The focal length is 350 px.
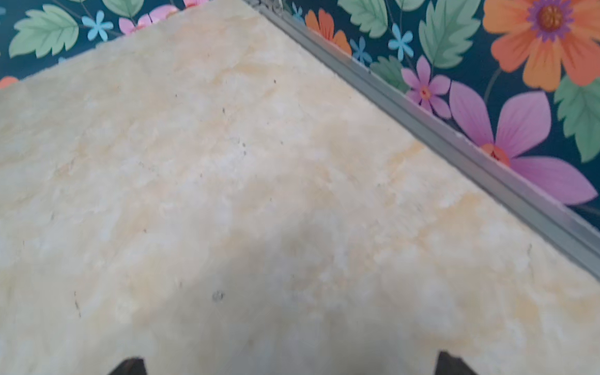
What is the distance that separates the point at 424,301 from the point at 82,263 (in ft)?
0.700

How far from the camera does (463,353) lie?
176 millimetres

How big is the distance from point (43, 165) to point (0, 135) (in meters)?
0.079

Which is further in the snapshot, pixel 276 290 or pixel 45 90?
pixel 45 90

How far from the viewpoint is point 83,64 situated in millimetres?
375

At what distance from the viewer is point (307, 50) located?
36.1 cm

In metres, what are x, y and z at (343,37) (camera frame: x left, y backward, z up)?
(-0.045, -0.366, 0.148)

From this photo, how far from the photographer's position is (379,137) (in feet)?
0.914

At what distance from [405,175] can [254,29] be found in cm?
24.4

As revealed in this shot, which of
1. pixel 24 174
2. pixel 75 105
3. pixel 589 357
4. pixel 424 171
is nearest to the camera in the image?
pixel 589 357

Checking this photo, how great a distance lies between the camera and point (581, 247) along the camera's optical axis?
0.701ft

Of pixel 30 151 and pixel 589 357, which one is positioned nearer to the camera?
pixel 589 357

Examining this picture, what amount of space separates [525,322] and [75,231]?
0.926 feet

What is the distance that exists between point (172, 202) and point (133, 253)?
0.138 ft

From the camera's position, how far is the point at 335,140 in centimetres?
27.7

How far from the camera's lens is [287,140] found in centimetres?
27.8

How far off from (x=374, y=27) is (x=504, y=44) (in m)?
0.118

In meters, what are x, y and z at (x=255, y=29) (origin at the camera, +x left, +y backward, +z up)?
(0.051, -0.387, 0.167)

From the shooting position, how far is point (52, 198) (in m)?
0.260

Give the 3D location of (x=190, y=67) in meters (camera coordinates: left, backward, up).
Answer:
(0.114, -0.352, 0.117)

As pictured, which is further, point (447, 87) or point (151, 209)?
point (447, 87)

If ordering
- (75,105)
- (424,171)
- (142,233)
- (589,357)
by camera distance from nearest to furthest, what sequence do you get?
1. (589,357)
2. (142,233)
3. (424,171)
4. (75,105)

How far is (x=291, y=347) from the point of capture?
0.183 metres
